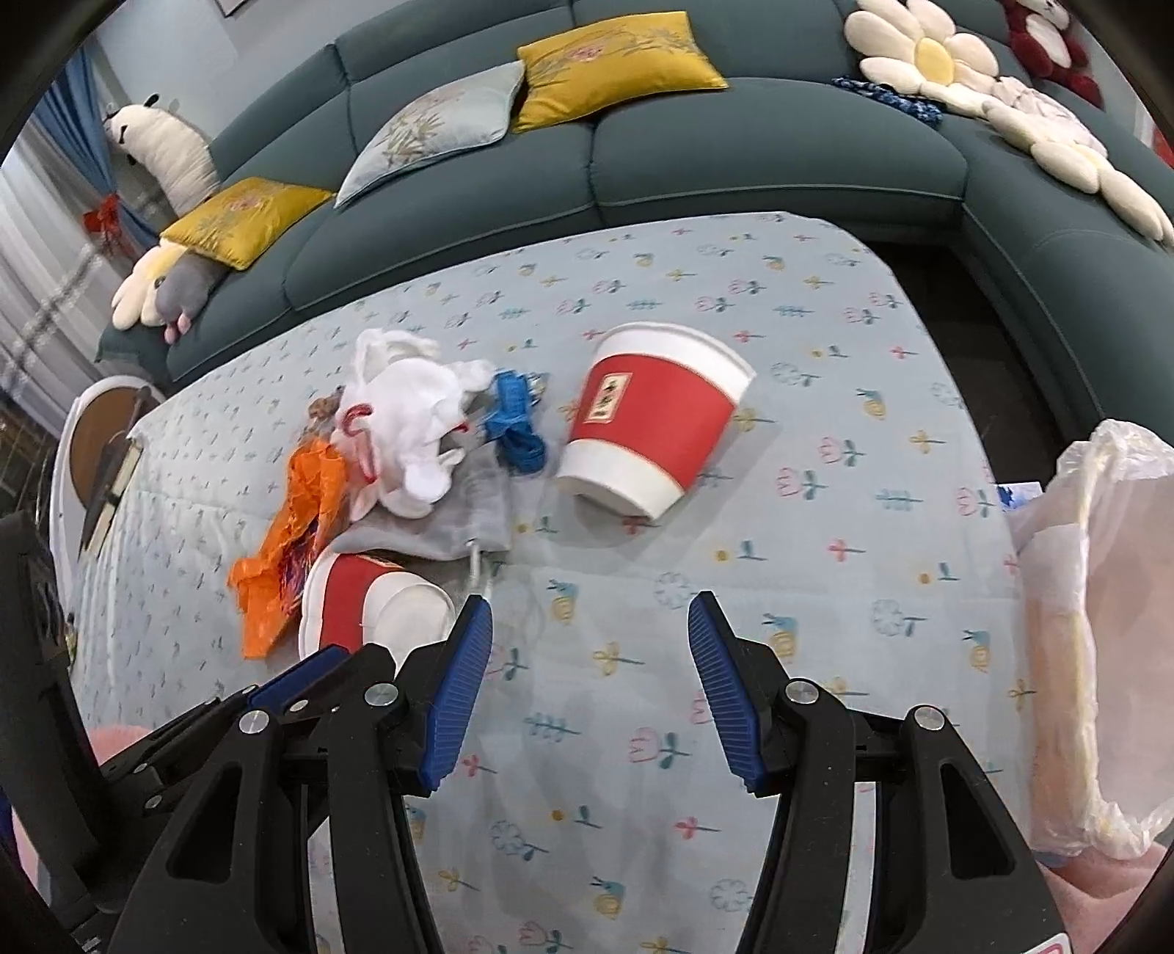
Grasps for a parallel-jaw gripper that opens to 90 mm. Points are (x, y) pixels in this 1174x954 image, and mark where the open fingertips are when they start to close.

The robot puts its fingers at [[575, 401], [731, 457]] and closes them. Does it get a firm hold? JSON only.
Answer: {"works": true}

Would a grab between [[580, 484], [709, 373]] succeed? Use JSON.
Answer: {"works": false, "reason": "finger_hits_object"}

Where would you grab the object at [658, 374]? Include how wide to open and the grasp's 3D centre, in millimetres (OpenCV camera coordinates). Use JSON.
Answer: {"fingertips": [[575, 401], [733, 454]], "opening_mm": 90, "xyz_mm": [29, -34, 222]}

